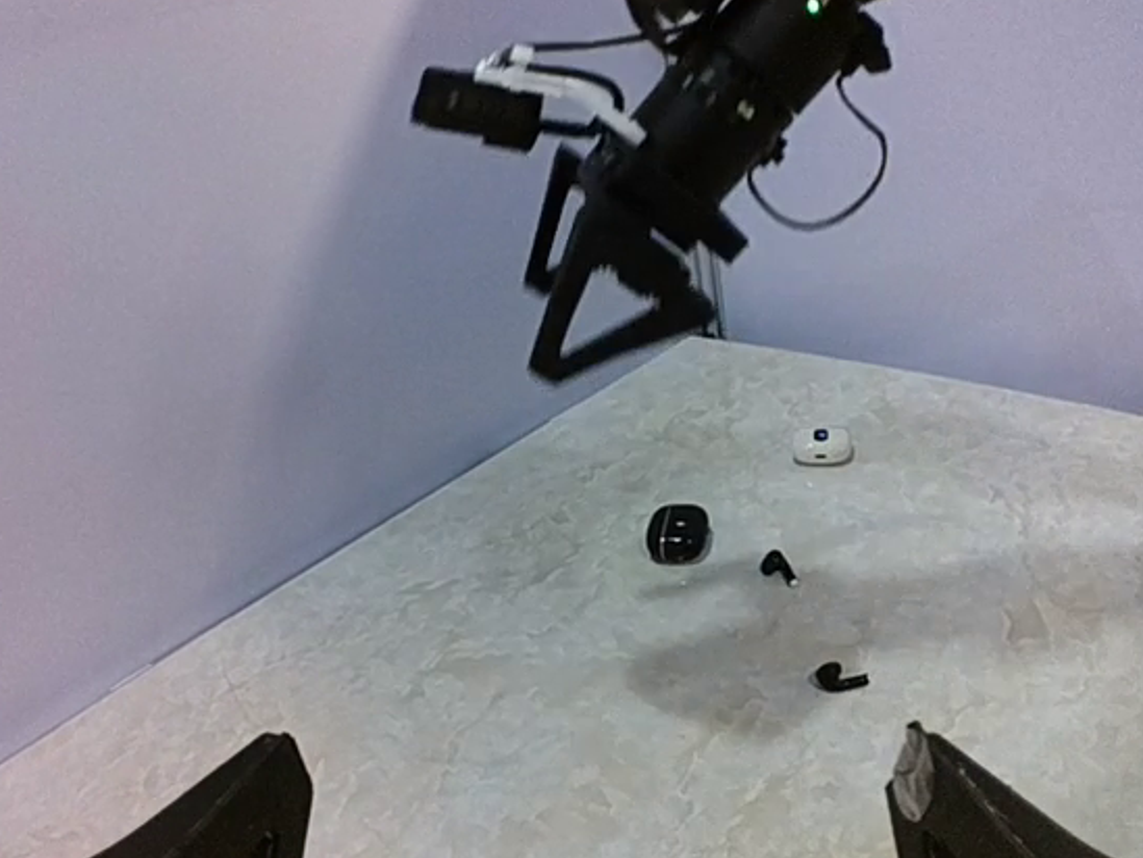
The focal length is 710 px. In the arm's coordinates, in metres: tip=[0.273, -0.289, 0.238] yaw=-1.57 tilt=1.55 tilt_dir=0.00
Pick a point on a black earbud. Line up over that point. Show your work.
Black earbud: at (775, 565)
Going straight down, the gripper lands: below the image
Offset right in the image ≈ 0.091 m
Offset up in the image ≈ 0.324 m
Image right, in the arm's axes = (cos(yaw), sin(yaw)) = (cos(-1.57), sin(-1.57)) = (0.001, -1.000)
Image up, in the arm's axes = (-sin(yaw), cos(yaw)) = (1.000, 0.001)
Move = offset right × image right + offset up × image up = 0.091 × (0.001, -1.000) + 0.324 × (1.000, 0.001) = (0.324, -0.091) m
New position = tip + move = (0.273, -0.289) + (0.324, -0.091) = (0.597, -0.380) m
Length of the move = √(0.324² + (-0.091)²) = 0.337 m
Lined up already (within 0.02 m)? 0.337 ≥ 0.02, so no
